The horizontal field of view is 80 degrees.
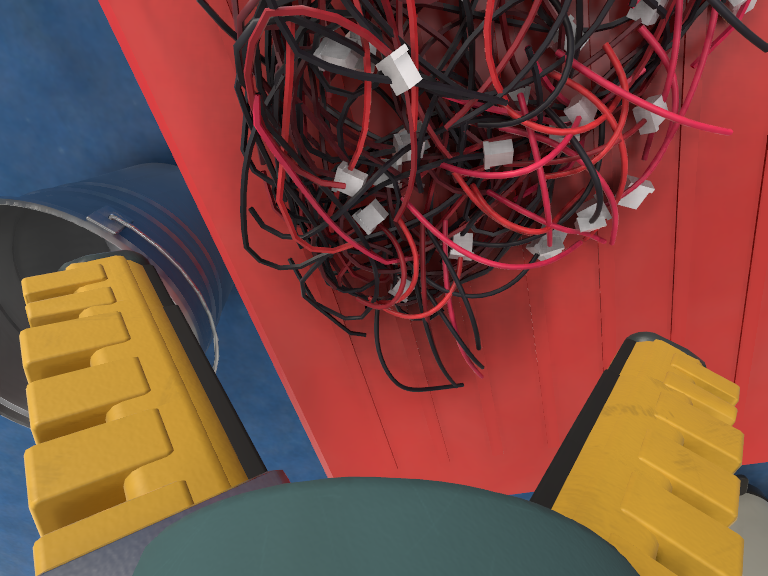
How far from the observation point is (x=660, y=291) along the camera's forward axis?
0.17 m

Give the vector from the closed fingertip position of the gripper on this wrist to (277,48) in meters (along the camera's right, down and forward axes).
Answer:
(-0.026, -0.070, -0.011)

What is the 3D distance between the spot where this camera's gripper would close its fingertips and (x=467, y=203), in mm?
54

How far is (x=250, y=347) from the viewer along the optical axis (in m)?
0.75

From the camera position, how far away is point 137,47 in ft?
0.44

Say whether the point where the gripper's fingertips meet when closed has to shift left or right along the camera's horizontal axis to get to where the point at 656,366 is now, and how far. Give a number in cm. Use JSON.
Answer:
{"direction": "right", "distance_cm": 5.8}

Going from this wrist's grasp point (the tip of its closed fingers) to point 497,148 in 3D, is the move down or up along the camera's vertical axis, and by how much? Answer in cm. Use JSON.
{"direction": "up", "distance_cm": 5.3}

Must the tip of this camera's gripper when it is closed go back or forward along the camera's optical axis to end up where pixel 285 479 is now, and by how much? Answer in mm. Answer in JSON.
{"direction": "back", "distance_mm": 58}

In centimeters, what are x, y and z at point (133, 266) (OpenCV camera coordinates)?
(-5.4, -0.5, 9.8)

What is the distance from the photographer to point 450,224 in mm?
155

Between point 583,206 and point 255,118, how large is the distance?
99 mm

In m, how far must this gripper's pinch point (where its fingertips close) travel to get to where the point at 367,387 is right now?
0.08

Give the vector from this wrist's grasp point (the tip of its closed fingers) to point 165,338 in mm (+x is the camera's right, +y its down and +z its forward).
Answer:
(-40, -5, -36)

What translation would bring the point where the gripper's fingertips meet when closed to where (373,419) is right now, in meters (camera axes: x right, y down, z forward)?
(-0.006, 0.044, 0.084)

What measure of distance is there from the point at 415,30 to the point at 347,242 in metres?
0.07

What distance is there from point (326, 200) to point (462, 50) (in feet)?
0.19

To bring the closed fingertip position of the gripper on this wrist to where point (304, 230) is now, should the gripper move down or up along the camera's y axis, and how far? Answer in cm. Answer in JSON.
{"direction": "up", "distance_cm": 3.3}

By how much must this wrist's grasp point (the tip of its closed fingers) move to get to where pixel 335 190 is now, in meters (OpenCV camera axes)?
(-0.015, -0.041, 0.012)

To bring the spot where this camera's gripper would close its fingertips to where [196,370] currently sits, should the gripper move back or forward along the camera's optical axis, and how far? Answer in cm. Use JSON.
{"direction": "back", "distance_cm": 3.9}

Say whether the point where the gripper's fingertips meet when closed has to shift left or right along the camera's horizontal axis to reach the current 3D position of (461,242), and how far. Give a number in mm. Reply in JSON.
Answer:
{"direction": "right", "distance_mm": 24}
